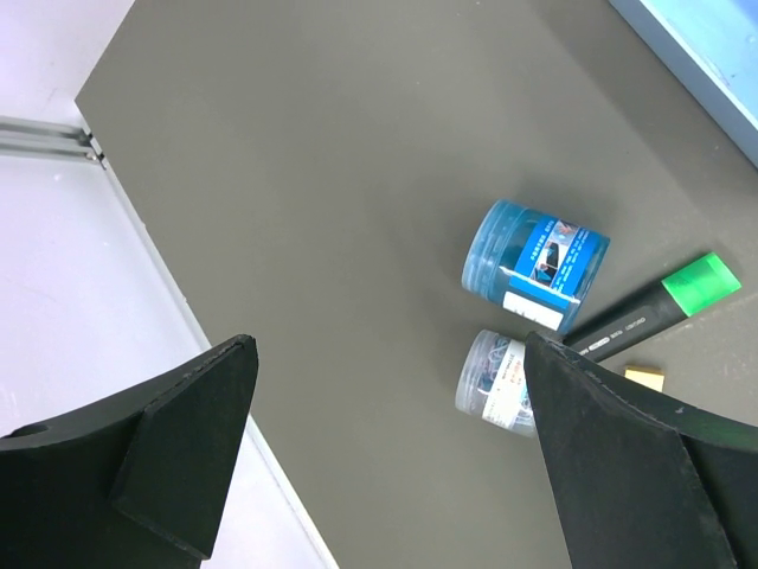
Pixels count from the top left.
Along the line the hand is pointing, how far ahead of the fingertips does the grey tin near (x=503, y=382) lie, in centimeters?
6.1
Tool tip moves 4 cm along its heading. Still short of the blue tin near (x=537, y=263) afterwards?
Yes
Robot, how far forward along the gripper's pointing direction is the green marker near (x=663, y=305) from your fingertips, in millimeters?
92
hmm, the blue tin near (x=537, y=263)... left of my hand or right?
right
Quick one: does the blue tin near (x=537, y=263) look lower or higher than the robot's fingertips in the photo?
Higher
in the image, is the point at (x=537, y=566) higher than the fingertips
No
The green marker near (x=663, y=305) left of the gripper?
No
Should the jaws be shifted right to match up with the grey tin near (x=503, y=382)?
Yes
